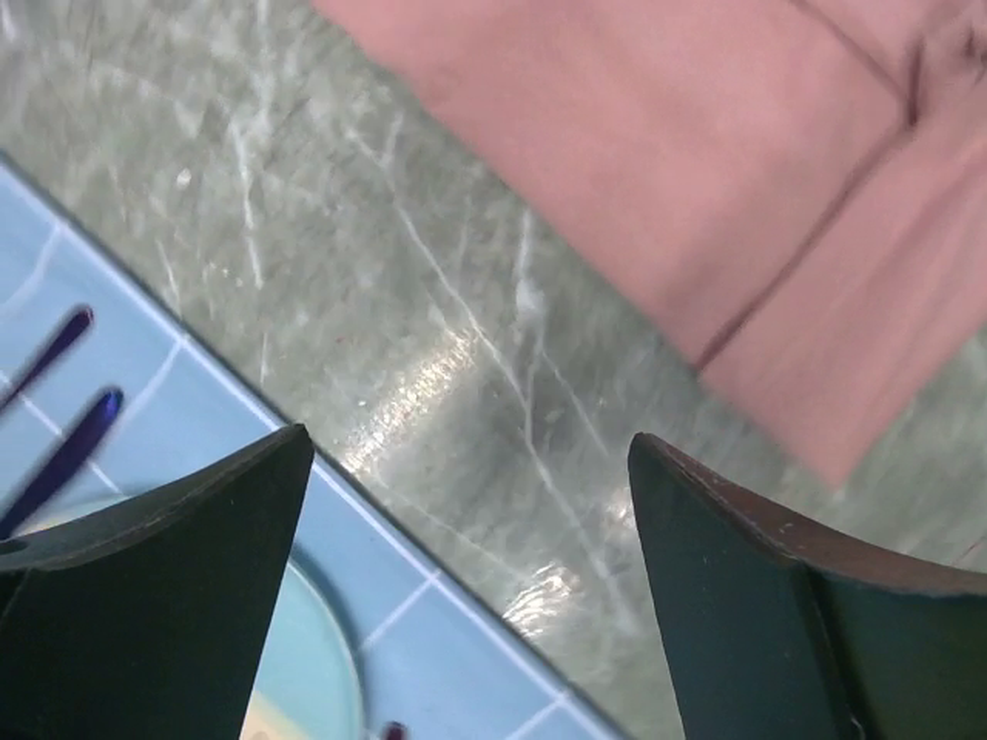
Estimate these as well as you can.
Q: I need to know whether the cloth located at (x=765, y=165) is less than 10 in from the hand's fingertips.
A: yep
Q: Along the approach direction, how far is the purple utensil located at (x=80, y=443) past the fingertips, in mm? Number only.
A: 79
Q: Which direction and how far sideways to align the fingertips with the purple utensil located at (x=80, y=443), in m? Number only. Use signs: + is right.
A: -0.200
